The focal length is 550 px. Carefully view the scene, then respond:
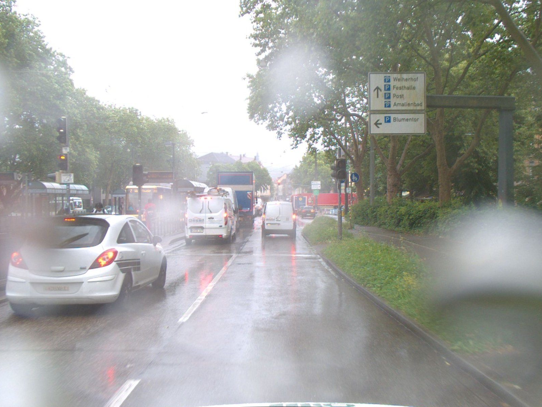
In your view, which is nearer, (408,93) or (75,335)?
(75,335)

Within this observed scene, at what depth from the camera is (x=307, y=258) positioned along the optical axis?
59.0 ft

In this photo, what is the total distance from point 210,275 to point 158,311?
13.7m

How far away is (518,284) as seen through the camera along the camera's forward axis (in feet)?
33.4

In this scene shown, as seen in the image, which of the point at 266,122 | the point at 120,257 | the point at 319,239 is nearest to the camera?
the point at 120,257

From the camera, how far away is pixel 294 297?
10.3 m

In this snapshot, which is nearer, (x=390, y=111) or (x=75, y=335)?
(x=75, y=335)

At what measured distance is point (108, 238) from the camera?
8056 millimetres

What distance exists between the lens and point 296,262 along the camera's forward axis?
88.1ft

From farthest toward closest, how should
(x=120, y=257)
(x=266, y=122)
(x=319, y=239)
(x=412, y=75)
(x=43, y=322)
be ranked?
(x=266, y=122), (x=319, y=239), (x=412, y=75), (x=120, y=257), (x=43, y=322)

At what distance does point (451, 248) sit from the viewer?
695 inches

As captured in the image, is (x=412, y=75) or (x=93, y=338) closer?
(x=93, y=338)

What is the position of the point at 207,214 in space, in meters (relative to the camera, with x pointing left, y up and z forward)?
(2.63, -0.45, 22.82)

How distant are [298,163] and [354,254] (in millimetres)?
3964

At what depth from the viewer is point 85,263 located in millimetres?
7652

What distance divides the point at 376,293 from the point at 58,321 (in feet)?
17.4

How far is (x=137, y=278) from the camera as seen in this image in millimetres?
8646

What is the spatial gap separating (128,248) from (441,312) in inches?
182

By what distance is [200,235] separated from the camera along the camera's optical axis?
2282 centimetres

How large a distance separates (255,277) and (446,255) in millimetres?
24096

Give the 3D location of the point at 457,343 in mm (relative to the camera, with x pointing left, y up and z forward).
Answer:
(-2069, -1479, 6029)

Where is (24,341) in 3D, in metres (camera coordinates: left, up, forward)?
(3.31, -1.76, 7.44)

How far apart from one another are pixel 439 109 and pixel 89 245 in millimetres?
12513
